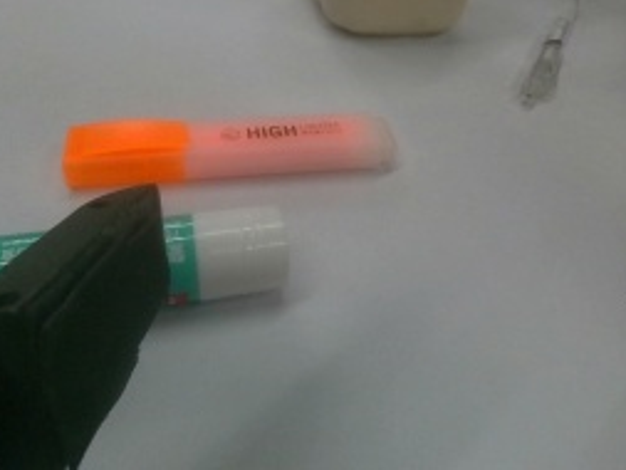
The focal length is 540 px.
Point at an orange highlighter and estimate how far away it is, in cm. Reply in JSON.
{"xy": [120, 152], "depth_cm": 18.6}
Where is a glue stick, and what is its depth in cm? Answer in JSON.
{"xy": [226, 243], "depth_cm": 15.3}
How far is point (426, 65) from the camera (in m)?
0.284
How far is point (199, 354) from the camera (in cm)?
15.3
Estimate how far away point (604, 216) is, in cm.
22.1
